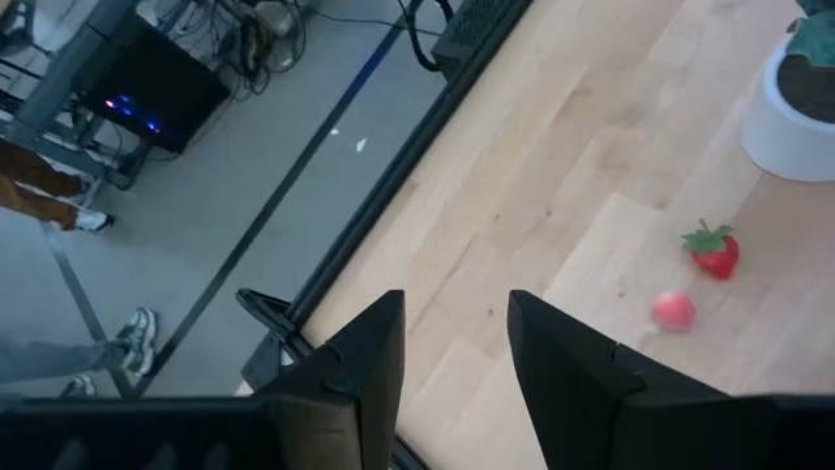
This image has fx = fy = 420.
fingertips to the right of the red ball?
no

Which side should the white pot at (787, 139) be moved toward, right or left in this photo, to come in line with the gripper?
left

Would moving the gripper to the right take it toward the small red strawberry at (711, 246)?
yes

To get to the small red strawberry at (711, 246), what vertical direction in the photo does the white pot at (787, 139) need to move in?
down

